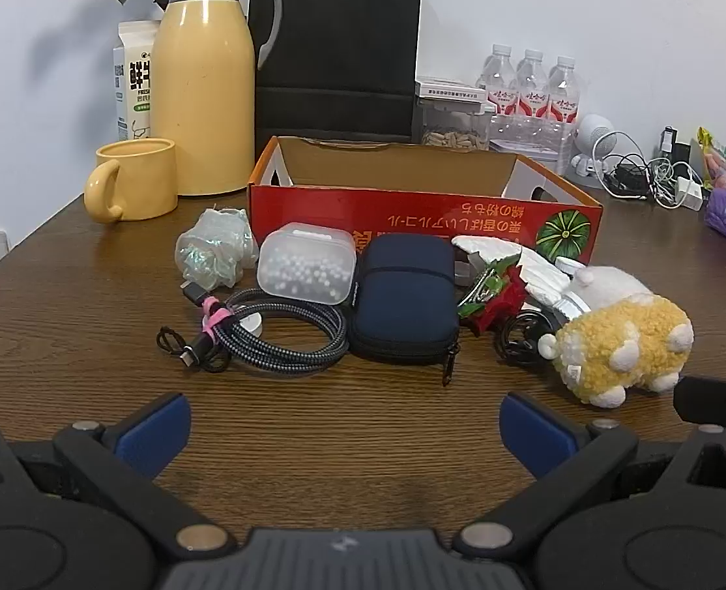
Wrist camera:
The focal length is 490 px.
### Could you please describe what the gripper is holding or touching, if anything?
The gripper is open and doesn't appear to be holding or touching anything.

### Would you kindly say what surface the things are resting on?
A dark brown wood-grain tabletop

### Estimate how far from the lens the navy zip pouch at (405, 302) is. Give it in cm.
32.0 cm.

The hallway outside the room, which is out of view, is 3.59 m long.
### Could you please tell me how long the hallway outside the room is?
The hallway outside the room is 3.59 m long.

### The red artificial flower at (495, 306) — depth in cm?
33.0 cm.

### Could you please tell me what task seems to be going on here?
Possibly sorting or packing small items

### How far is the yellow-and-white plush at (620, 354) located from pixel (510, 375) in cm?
7.5 cm.

